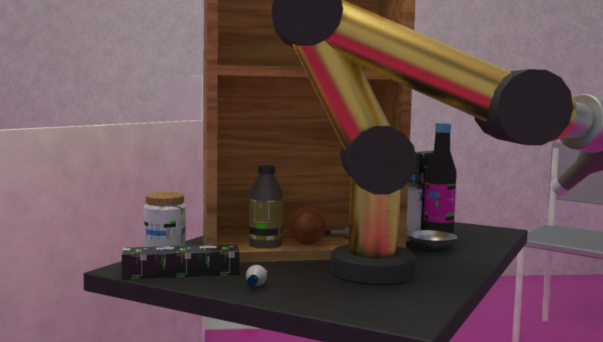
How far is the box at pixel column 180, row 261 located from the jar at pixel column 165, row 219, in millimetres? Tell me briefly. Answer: approx 104 mm
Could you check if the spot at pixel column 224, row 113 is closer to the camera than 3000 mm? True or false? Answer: true
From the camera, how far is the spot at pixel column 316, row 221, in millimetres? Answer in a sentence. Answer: I'd say 1129 mm.
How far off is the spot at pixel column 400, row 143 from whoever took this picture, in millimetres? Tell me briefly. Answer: About 962 mm.
